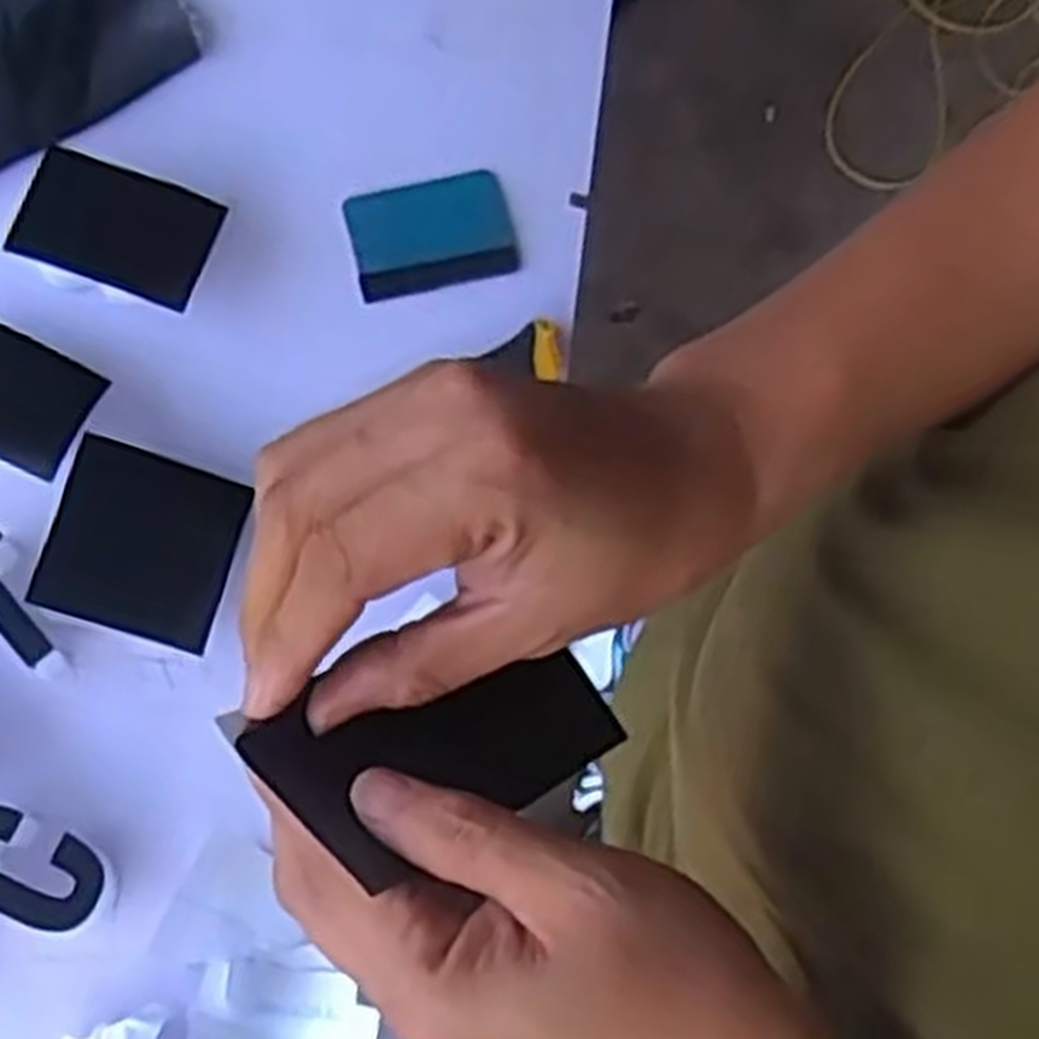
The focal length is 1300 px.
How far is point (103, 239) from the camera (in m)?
0.76
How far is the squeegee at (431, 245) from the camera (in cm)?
80.8
